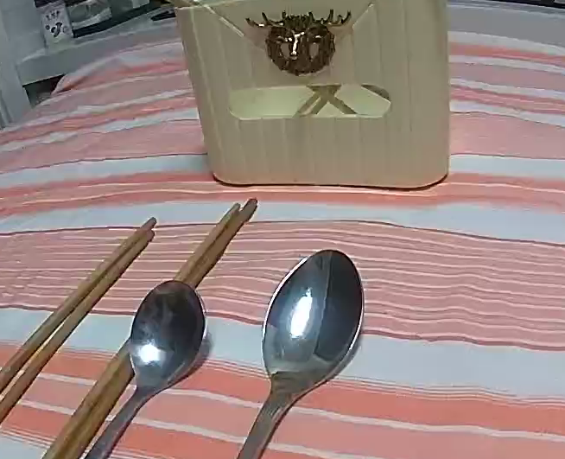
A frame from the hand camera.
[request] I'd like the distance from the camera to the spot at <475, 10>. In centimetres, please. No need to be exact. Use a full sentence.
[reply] The camera sees the spot at <475, 10> at a depth of 65 cm.
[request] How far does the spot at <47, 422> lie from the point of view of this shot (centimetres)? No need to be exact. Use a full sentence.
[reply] Seen from the camera, the spot at <47, 422> lies at a depth of 20 cm.
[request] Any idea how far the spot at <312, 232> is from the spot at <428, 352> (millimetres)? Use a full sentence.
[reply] The direct distance between the spot at <312, 232> and the spot at <428, 352> works out to 105 mm.
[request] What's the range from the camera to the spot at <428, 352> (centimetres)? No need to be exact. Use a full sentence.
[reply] From the viewpoint of this photo, the spot at <428, 352> is 20 cm away.
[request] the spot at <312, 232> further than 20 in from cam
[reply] no
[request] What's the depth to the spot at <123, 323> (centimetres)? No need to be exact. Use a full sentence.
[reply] In camera coordinates, the spot at <123, 323> has a depth of 25 cm.
